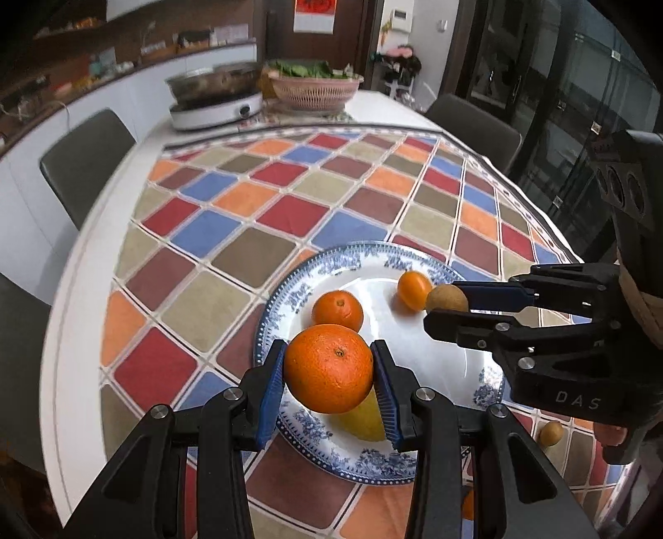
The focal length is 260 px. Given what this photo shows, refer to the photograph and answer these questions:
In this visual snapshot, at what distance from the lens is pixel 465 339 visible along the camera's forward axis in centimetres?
11.1

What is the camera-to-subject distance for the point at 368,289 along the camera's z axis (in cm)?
23.4

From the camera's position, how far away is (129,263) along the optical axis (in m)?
0.234

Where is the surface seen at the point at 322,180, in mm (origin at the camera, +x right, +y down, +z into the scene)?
(-9, -148, 350)

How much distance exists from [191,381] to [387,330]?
0.556ft

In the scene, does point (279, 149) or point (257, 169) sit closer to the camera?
point (257, 169)

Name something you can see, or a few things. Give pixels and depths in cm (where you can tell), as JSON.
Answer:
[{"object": "checked tablecloth", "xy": [257, 224], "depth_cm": 28.3}, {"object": "small brown fruit", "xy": [551, 432]}, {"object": "blue-and-white plate", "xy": [439, 361], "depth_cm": 19.8}]

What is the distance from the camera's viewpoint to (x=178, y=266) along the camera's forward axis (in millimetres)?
238

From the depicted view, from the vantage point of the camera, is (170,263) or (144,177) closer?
(170,263)

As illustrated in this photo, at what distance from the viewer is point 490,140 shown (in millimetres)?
538

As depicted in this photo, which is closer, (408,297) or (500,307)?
(500,307)

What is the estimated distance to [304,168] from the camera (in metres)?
0.365

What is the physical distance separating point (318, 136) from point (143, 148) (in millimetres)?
425

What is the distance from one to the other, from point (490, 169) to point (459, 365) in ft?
1.729

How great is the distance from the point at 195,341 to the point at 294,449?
119mm

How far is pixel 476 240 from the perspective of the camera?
1.002ft

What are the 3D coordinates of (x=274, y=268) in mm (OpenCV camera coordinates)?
(-53, -14, 246)

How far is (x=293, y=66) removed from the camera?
0.533 m
